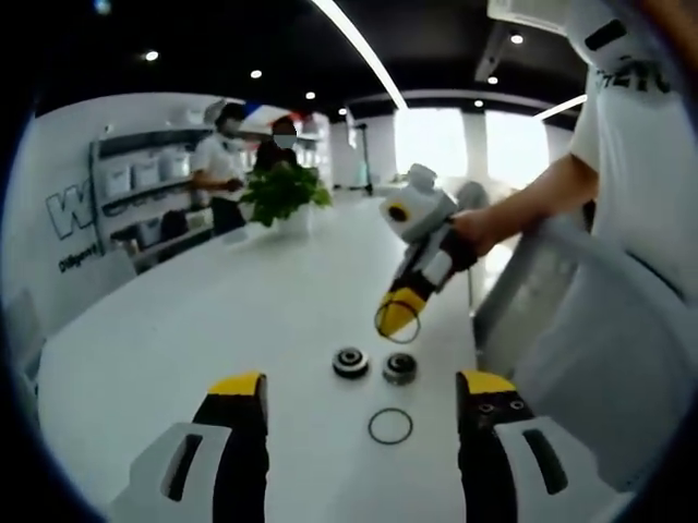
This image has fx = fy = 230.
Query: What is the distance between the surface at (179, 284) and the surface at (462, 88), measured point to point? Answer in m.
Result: 4.863 m
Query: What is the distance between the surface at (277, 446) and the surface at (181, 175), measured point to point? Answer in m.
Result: 2.355 m
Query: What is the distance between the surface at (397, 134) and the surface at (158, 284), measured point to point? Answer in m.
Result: 5.255 m
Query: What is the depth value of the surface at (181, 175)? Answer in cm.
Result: 159.2 cm
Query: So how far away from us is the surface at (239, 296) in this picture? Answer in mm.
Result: 471 mm
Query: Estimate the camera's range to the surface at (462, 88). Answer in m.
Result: 3.001 m
